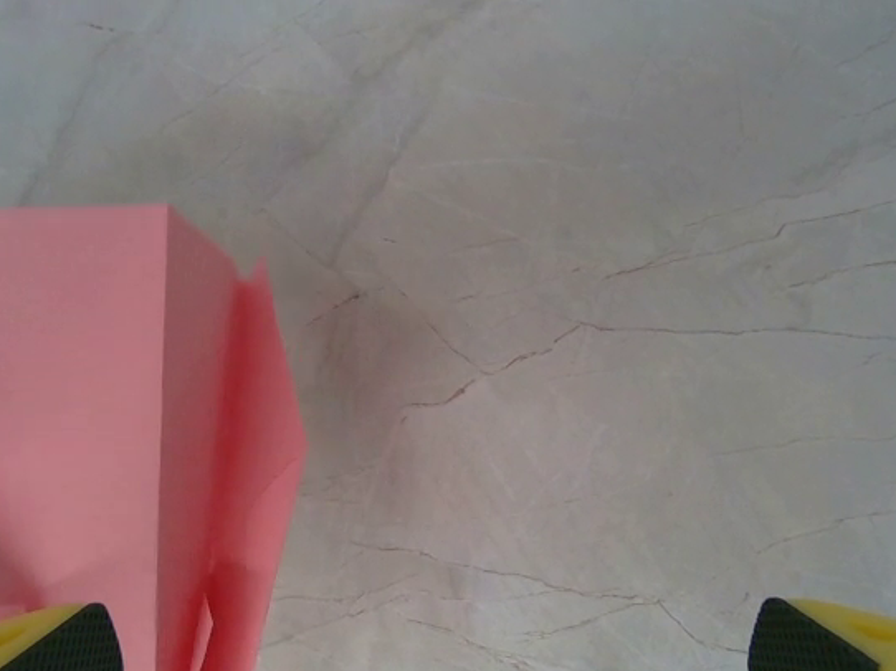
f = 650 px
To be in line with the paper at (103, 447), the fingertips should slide eight centimetres to the left.
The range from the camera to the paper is sixteen centimetres.
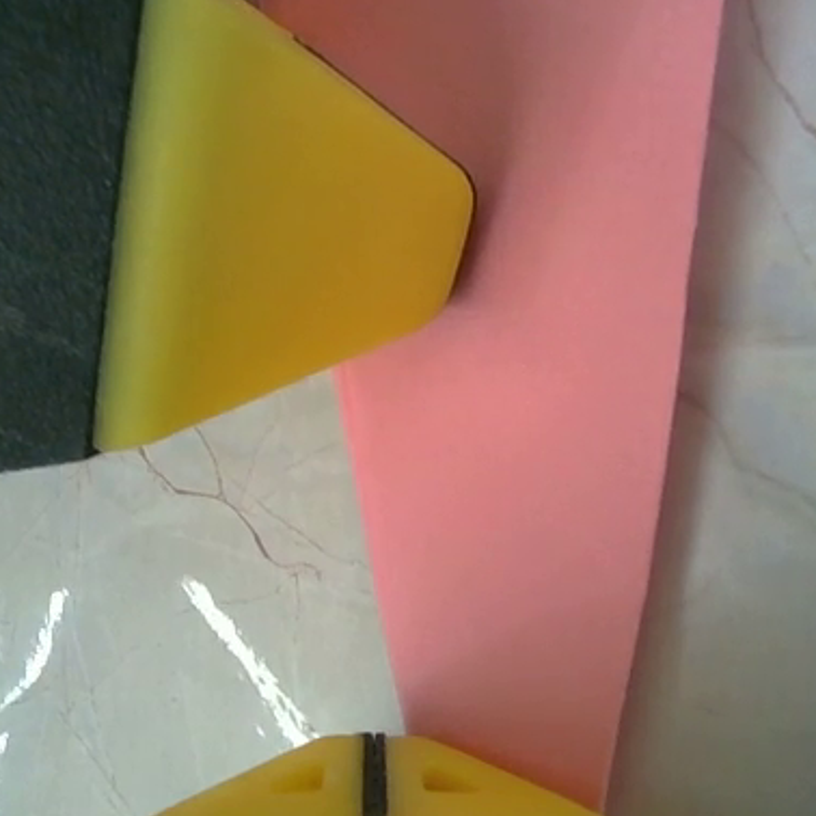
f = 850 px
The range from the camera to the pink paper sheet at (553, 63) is eight centimetres.
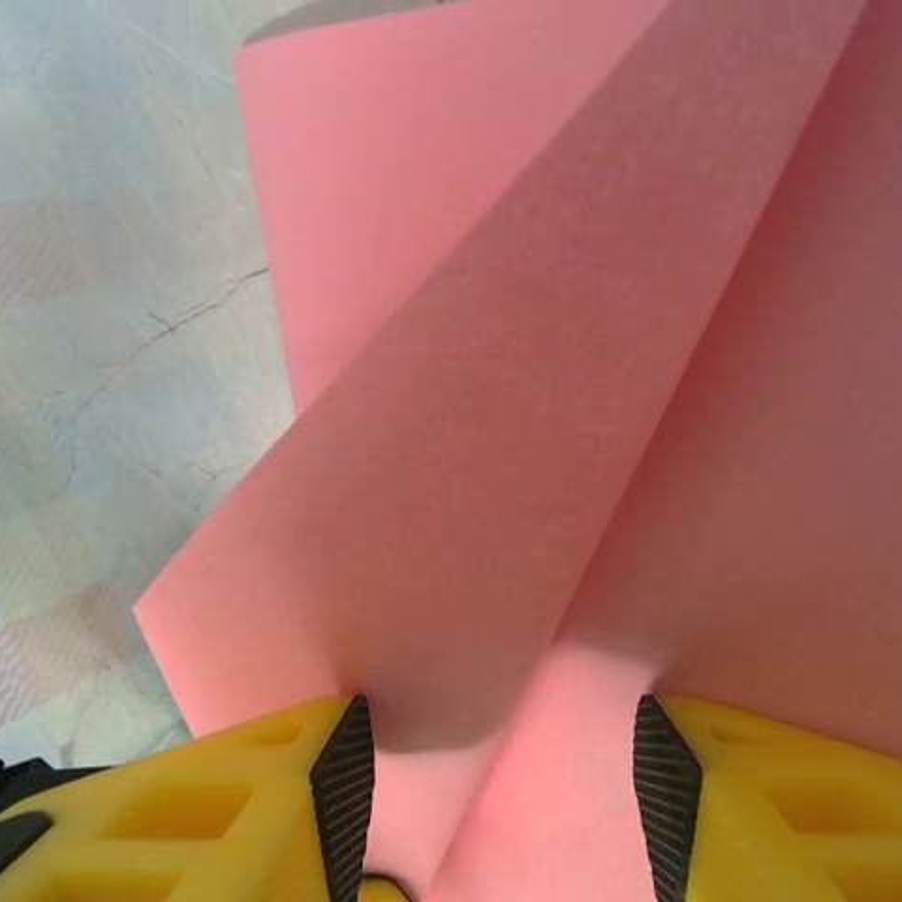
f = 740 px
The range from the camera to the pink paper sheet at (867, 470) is seven centimetres.
